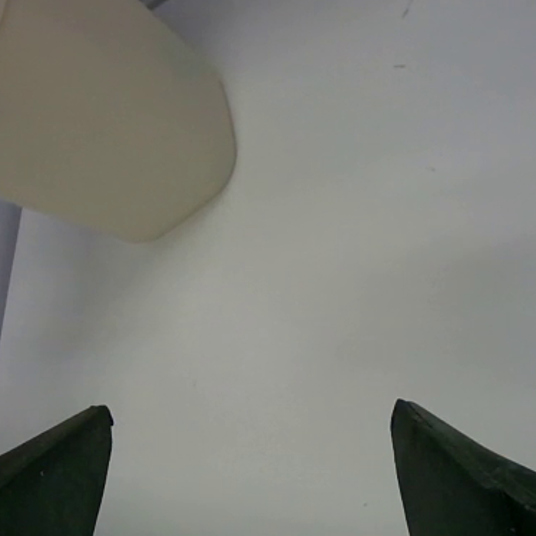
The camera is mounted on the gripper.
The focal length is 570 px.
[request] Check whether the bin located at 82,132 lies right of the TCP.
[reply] no
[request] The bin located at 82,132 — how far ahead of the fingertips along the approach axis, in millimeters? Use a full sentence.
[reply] Along where the gripper points, the separation between its tips and the bin located at 82,132 is 332 mm.
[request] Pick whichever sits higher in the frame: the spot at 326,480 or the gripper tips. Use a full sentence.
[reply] The gripper tips are higher in the frame.
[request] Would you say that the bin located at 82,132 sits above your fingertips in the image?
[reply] Yes.
